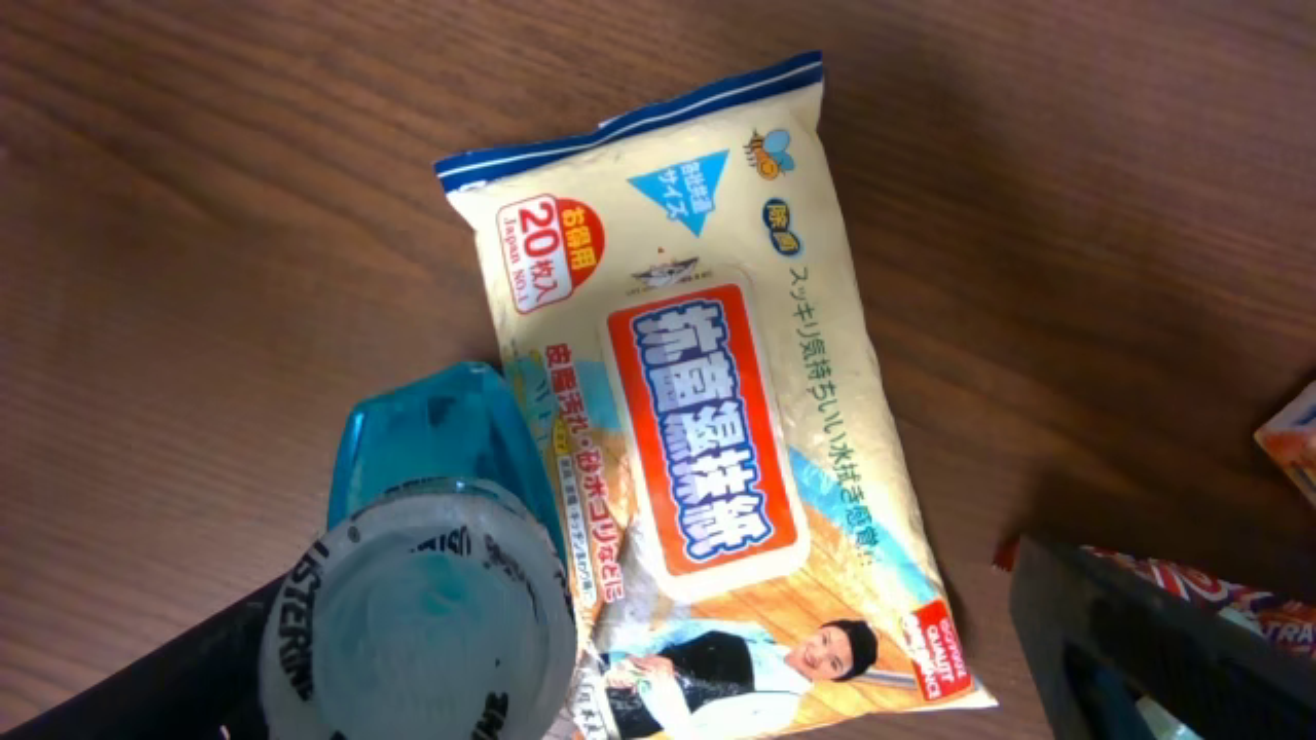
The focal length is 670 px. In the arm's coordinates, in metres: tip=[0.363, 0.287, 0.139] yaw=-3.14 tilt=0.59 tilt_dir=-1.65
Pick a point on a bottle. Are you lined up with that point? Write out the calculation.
Bottle: pixel (436, 586)
Spot straight below the gripper: (633, 537)
Error right in the image: about -0.025 m
Error up in the image: about 0.007 m (as if seen from straight overhead; perspective puts the point's pixel below the landing spot)
Image right, in the arm's axes = (cos(yaw), sin(yaw)) = (cos(-3.14), sin(-3.14)) = (-1.000, -0.002)
Image up, in the arm's axes = (-sin(yaw), cos(yaw)) = (0.002, -1.000)
Move = error right * image right + error up * image up = -0.025 * (-1.000, -0.002) + 0.007 * (0.002, -1.000) = (0.025, -0.007) m
Target = tip + move = (0.363, 0.287) + (0.025, -0.007) = (0.388, 0.280) m
Length of the move = sqrt(0.025^2 + (-0.007)^2) = 0.026 m
Lined up (within 0.02 m)? 0.026 >= 0.02, so no
